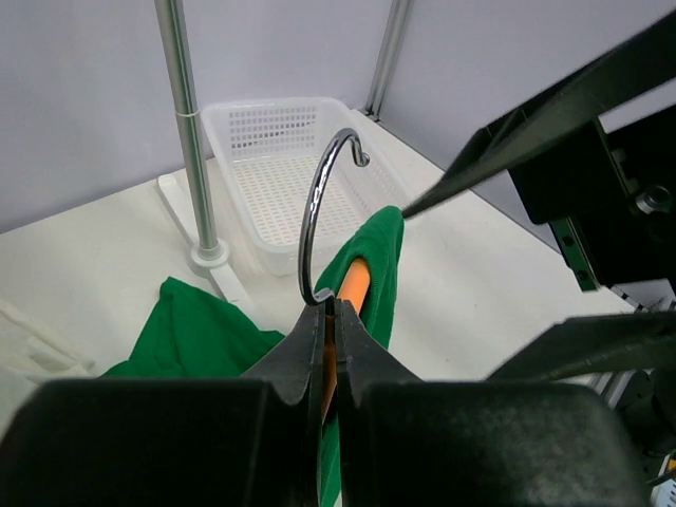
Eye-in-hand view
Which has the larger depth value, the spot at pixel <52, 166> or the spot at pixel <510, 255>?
the spot at pixel <510, 255>

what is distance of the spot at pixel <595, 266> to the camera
216 mm

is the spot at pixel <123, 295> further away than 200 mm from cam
yes

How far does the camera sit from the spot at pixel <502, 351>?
602 mm

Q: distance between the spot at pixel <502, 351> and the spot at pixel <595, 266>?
421 mm

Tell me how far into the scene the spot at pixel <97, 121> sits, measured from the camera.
576 mm

